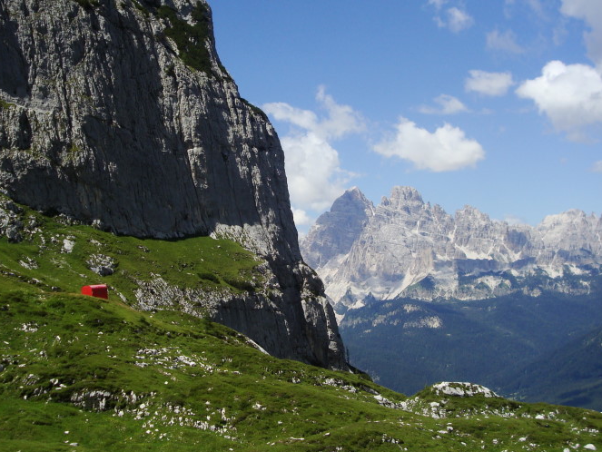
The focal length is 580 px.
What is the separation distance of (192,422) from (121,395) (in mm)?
7526

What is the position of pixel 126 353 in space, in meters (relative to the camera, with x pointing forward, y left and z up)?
(64.38, 19.62, -14.35)

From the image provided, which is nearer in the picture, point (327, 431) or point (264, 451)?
point (264, 451)

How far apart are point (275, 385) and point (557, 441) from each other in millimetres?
27561

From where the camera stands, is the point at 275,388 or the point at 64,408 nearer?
the point at 64,408

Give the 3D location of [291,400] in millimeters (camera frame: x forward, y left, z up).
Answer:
(58926, 1099, -17525)

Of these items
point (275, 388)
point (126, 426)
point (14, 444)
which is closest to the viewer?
point (14, 444)

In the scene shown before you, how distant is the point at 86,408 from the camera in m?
51.4

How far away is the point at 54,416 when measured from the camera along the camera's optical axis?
48.4 meters

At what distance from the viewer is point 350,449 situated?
44386 millimetres

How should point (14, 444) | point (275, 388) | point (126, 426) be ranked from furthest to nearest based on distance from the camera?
point (275, 388) → point (126, 426) → point (14, 444)

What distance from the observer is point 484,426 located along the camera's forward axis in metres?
59.6

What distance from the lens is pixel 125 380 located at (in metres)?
55.7

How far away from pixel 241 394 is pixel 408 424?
1628 cm

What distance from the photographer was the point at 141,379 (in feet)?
187

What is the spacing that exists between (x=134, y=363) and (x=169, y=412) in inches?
462

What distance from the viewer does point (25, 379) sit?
5227 cm

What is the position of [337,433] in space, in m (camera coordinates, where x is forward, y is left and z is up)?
(47.51, -2.82, -16.64)

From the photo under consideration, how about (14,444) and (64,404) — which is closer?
(14,444)

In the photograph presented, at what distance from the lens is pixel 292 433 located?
5124 centimetres

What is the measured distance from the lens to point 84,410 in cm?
5104

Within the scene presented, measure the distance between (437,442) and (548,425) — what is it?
18440mm

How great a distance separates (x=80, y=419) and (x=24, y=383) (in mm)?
7472
